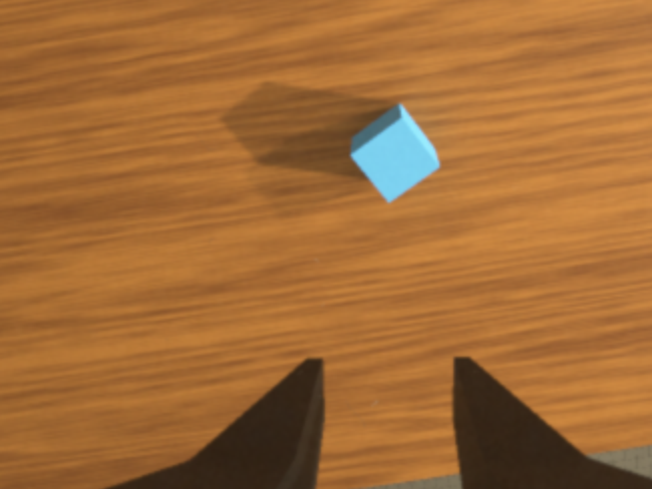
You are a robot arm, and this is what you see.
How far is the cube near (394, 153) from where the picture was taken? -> 24.7 centimetres
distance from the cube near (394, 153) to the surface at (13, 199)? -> 15.1 centimetres
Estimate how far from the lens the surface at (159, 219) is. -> 28.7 centimetres
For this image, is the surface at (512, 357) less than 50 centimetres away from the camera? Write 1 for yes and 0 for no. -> 1
